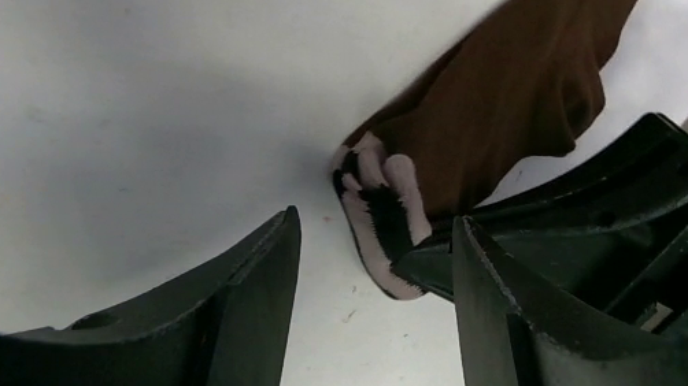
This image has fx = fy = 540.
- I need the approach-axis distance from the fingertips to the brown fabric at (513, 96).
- 8.5 centimetres
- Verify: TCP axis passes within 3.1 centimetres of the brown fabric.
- No
